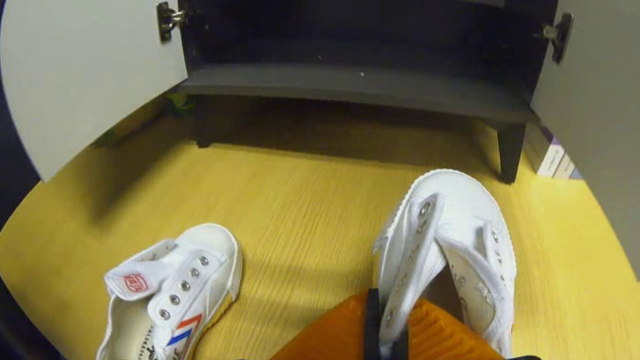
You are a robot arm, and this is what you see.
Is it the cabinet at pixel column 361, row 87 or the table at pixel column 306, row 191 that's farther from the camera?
The table.
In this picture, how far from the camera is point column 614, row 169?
Approximately 12.6 centimeters.
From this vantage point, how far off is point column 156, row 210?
Approximately 35.5 centimeters.
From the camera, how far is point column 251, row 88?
Approximately 34.3 centimeters.
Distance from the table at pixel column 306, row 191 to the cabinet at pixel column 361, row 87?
Approximately 16.1 centimeters.
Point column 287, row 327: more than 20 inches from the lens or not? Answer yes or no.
No.
